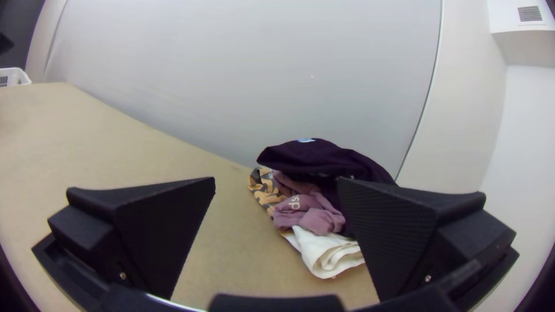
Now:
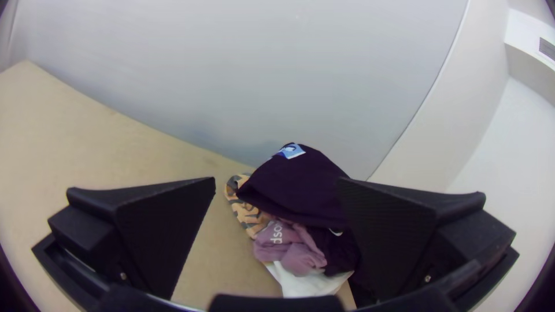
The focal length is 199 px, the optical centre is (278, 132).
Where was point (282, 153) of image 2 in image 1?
[297, 140]
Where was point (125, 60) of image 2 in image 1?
[162, 88]
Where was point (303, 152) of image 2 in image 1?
[317, 140]
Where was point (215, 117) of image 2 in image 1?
[240, 135]
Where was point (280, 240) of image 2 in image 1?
[298, 204]
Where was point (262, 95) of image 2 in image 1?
[278, 113]
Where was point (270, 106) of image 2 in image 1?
[286, 122]
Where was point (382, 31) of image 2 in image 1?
[369, 47]
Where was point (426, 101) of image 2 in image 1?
[427, 103]
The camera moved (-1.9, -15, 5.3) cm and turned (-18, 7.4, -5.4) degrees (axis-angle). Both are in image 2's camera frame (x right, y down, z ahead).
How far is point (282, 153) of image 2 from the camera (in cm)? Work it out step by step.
Match in image 1: (297, 140)
Lens distortion: small
With the camera's turn undone = (297, 140) rotated by (18, -7.4, 5.4) degrees = (273, 77)
Parallax in y = 77 − 153 = -76 px
Pixels from centre = 77 − 132 = -55 px
Depth = (focal length × move down − pixels from centre × move ahead) / parallax = (199 × (-15) − (-55) × 5.3) / (-76) = (-2985 − (-291.5)) / (-76) = -2693.5 / (-76) = 35.4 cm
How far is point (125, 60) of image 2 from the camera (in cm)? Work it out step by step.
Match in image 1: (162, 88)
Lens distortion: too large to triangulate
Estimated depth ≈ 37.3 cm
